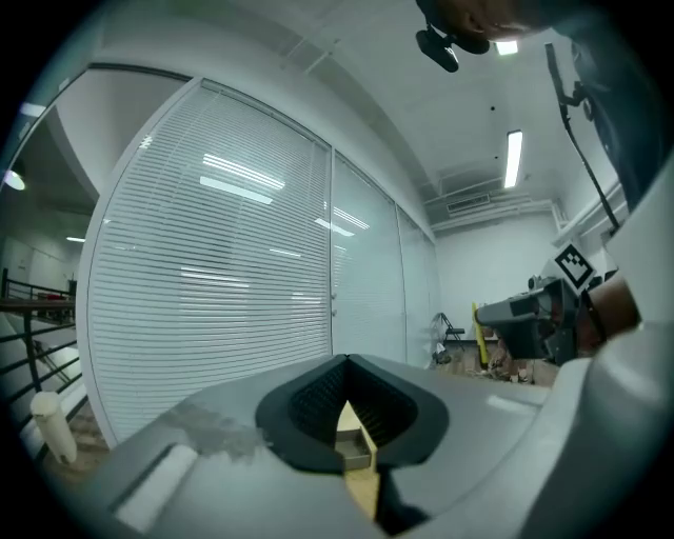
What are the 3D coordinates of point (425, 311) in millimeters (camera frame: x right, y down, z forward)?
(1510, 729, 2534)

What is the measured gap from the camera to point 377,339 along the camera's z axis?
4.348 ft

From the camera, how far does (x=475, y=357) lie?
229.0cm

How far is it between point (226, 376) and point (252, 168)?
104.0 cm

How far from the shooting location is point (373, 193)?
163.2cm

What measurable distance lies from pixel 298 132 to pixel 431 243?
355.0cm

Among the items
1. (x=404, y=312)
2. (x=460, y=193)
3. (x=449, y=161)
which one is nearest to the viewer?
(x=404, y=312)

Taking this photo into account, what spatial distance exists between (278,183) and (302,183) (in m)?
0.18

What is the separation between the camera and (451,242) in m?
3.45

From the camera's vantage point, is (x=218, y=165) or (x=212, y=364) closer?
(x=212, y=364)

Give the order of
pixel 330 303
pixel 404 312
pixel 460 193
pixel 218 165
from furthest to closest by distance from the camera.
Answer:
pixel 460 193 → pixel 404 312 → pixel 330 303 → pixel 218 165

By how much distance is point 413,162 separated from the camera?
2.43 meters

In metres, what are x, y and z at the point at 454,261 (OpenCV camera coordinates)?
(2.782, -0.192, 3.364)

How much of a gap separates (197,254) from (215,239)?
101 mm

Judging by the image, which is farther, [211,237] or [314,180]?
[314,180]

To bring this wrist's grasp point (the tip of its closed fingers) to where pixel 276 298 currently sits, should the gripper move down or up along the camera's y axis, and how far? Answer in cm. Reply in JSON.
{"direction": "down", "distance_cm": 9.3}

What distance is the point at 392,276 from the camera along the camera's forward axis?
5.496 ft

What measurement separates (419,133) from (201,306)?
119.31 inches

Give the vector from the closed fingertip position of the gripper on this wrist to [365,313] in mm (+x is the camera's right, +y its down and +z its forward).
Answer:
(206, 301, 1140)

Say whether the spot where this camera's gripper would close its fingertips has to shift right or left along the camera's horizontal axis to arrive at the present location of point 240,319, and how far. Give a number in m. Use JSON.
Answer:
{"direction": "left", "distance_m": 0.446}

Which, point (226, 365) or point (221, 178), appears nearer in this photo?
point (226, 365)

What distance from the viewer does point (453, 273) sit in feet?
11.02

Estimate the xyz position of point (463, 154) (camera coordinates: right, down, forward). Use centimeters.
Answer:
(212.3, -197.6, 193.7)

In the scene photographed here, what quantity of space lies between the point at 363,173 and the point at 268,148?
102.0cm

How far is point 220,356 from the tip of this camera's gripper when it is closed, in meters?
0.73

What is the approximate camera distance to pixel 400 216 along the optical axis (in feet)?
7.02

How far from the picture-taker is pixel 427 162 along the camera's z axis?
2275mm
